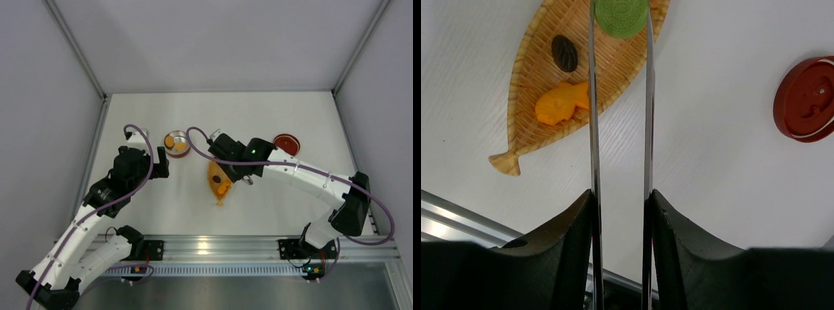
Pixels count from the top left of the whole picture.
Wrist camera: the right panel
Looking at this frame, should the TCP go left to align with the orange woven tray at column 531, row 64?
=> Yes.
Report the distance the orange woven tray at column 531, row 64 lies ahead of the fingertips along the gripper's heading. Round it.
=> Still 6 in.
